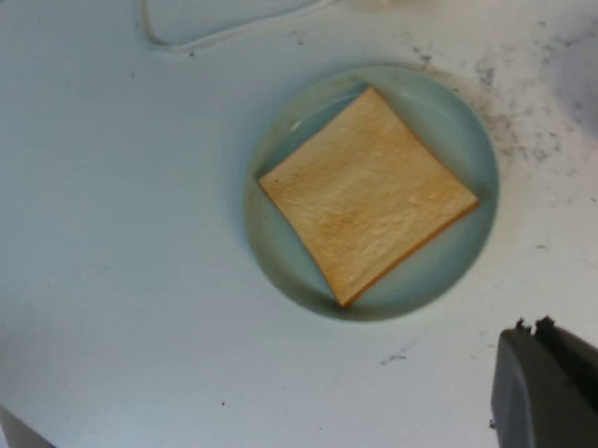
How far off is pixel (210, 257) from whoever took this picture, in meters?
Somewhere near 0.447 m.
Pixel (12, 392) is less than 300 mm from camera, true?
no
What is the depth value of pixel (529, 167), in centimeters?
37.4 cm from the camera.
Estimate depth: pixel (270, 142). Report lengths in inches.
17.6 in from the camera.
